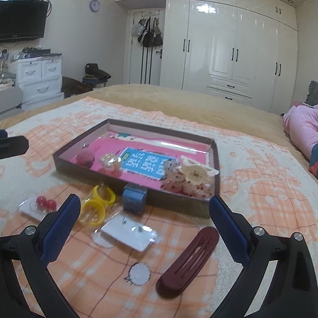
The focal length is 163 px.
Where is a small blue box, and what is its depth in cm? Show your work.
Location: (135, 199)
Edge pixels: (122, 197), (146, 201)
Size in the image = √((146 − 122)² + (201 − 197)²) = 24 px
Actual size ≈ 3.3 cm
Depth = focal length × actual size / size in the image = 163 × 3.3 / 24 = 22.4 cm
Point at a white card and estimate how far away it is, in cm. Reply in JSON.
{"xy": [46, 203], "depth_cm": 19.0}
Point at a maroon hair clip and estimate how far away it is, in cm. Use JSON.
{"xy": [188, 260], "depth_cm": 15.9}
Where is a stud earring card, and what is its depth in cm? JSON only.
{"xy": [128, 232], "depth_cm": 18.5}
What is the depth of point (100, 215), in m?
0.200
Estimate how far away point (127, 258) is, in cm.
16.0
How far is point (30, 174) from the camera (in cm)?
26.5
